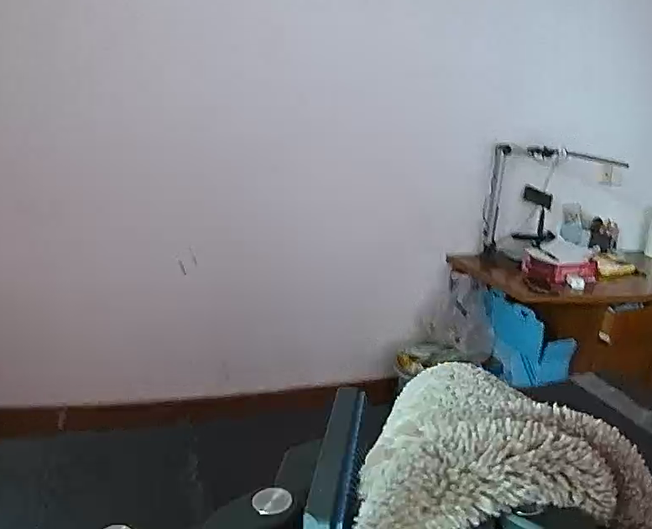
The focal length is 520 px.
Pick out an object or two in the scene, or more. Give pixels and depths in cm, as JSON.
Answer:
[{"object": "towel", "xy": [476, 464], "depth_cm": 7.7}]

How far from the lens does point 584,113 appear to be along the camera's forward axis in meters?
1.827

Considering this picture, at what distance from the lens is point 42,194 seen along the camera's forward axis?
131.6cm

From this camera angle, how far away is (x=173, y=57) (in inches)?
52.67

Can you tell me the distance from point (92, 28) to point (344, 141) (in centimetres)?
84.0

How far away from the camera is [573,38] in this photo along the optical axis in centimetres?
172.0

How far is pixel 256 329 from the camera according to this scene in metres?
1.640

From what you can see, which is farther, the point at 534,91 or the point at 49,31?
the point at 534,91

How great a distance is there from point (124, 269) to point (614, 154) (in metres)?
1.947

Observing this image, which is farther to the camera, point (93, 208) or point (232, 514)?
point (93, 208)

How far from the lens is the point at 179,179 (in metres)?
1.438

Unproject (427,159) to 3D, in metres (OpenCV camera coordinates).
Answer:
(0.331, -0.348, 1.668)

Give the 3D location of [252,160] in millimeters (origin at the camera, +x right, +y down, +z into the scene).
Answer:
(-218, -302, 1490)

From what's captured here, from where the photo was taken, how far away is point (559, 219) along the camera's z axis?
1.915 meters

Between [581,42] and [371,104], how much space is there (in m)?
0.960

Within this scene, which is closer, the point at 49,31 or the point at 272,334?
the point at 49,31

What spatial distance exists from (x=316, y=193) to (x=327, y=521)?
153.2cm

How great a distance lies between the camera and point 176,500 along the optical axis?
1.428ft
